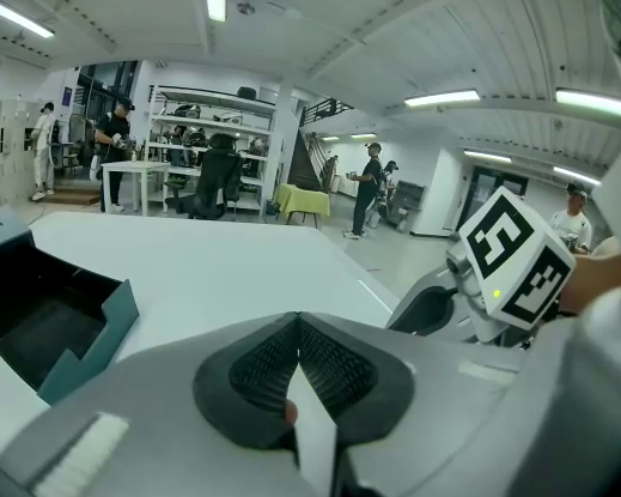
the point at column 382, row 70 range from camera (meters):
2.03
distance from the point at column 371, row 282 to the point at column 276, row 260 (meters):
0.19
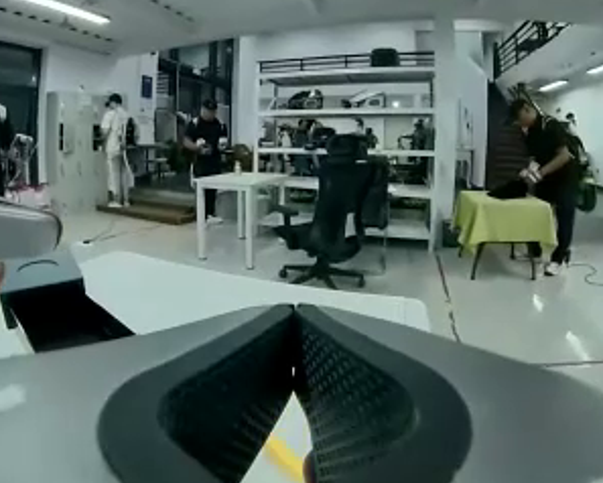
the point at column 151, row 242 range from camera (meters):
3.18
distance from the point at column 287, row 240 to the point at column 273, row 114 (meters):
1.72
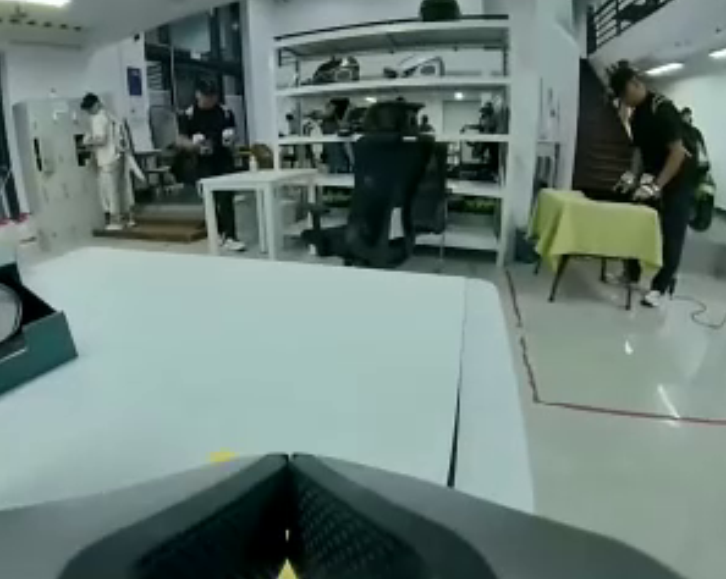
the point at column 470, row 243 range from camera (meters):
3.05
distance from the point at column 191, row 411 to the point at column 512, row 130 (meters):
3.28
